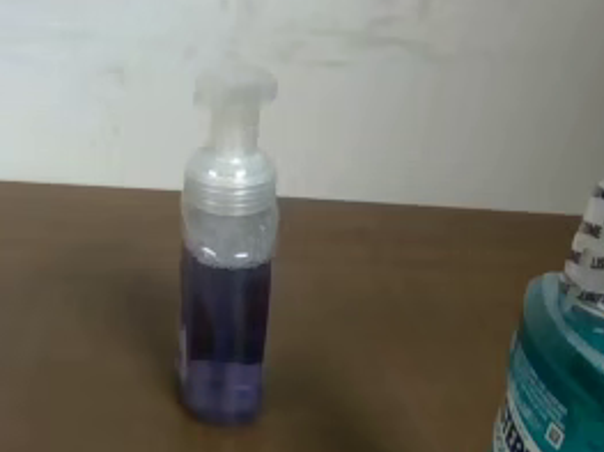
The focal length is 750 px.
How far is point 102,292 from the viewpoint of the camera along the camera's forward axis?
46.7 centimetres

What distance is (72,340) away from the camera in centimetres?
41.3

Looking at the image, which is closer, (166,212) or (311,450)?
(311,450)

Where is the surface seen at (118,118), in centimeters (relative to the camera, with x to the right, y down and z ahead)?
(-15.1, -8.8, 59.9)

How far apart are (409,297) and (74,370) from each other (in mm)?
228

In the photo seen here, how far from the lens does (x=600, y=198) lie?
21.4 cm

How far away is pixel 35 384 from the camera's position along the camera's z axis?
37.5 cm

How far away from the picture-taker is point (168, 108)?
0.600 meters

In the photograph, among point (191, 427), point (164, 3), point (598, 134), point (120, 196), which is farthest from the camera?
point (598, 134)

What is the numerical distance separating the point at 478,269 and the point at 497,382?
0.135m

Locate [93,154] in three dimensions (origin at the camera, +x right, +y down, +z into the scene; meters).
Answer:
(-0.176, -0.060, 0.609)

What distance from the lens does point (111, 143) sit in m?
0.607

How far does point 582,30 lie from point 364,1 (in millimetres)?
169

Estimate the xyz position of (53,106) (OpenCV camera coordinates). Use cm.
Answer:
(-20.3, -9.8, 59.0)

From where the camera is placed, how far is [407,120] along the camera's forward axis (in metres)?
0.624

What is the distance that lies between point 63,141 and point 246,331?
32.7cm

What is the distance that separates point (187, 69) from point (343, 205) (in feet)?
0.555

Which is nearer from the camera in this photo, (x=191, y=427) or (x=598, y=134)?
(x=191, y=427)

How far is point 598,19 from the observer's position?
608 mm

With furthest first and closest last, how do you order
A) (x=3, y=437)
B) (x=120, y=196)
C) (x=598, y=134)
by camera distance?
(x=598, y=134)
(x=120, y=196)
(x=3, y=437)

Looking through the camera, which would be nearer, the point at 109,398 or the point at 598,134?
the point at 109,398

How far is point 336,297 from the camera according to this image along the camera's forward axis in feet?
1.628

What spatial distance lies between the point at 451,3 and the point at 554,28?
8.3 cm
